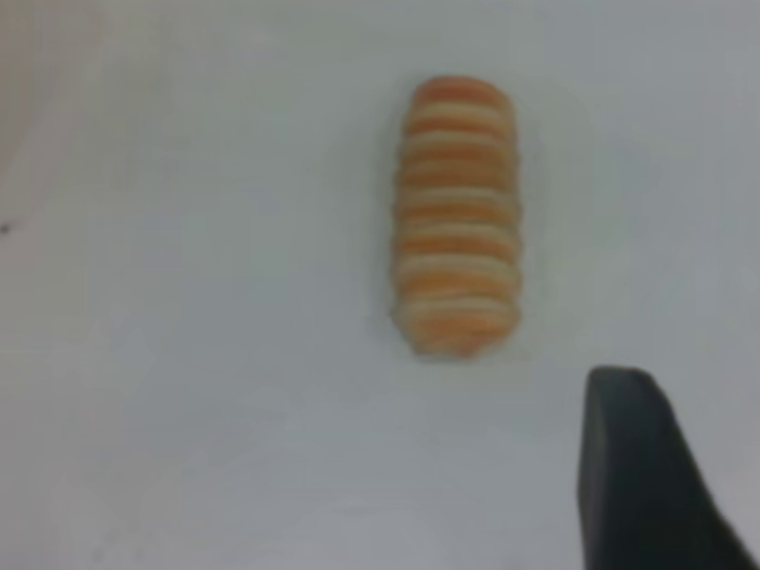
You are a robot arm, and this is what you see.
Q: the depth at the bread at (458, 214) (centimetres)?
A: 46.2 centimetres.
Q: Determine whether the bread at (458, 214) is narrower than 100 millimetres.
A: Yes.
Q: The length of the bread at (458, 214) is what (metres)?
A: 0.144 metres.
